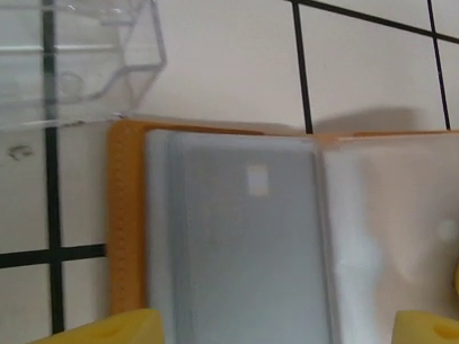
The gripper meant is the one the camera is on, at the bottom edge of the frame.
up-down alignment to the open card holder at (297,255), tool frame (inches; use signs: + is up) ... -1
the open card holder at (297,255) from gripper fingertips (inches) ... 3
